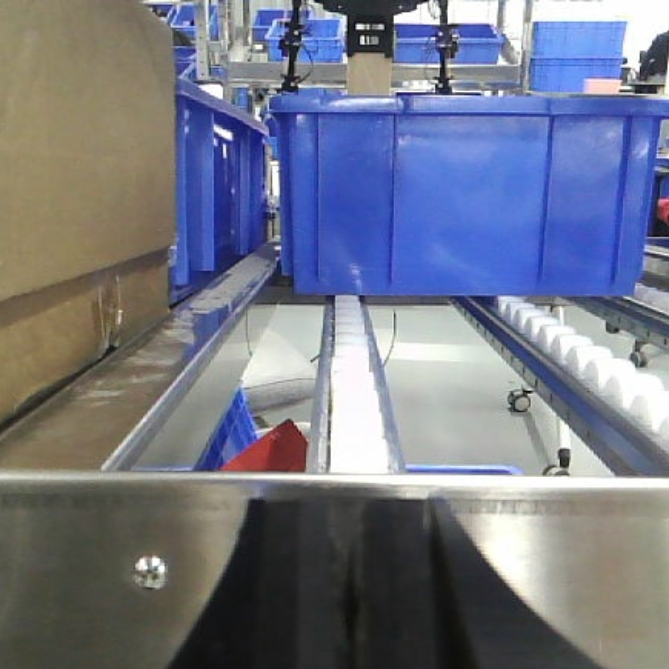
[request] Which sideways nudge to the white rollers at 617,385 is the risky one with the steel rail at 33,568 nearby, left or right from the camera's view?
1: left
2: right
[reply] 1
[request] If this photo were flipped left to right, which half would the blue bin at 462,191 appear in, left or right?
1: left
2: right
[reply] 1
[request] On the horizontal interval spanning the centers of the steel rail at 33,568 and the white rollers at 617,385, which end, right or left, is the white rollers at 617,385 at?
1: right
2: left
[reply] 1
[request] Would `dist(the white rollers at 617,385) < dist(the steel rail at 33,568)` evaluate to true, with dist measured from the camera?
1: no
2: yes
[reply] 1
